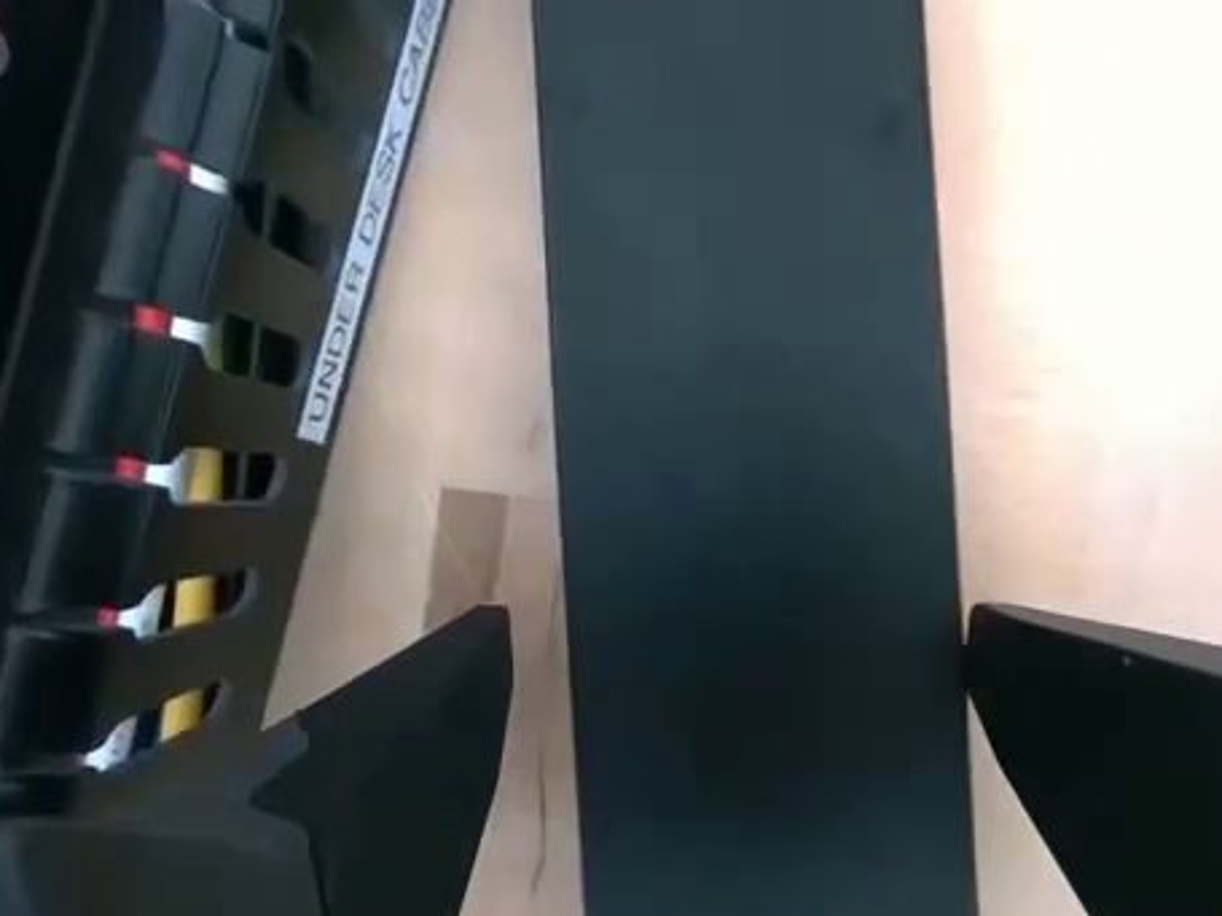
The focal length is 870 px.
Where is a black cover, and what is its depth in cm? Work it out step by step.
Location: (734, 108)
Edge pixels: (563, 494), (949, 470)
Size in pixels = √((949 - 563)² + (494 - 470)²) = 387 px
Real size ≈ 4.7 cm
Depth = focal length × real size / size in pixels = 870 × 4.7 / 387 = 10.6 cm
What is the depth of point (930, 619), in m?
0.11
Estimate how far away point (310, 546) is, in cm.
12.3
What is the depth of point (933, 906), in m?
0.11
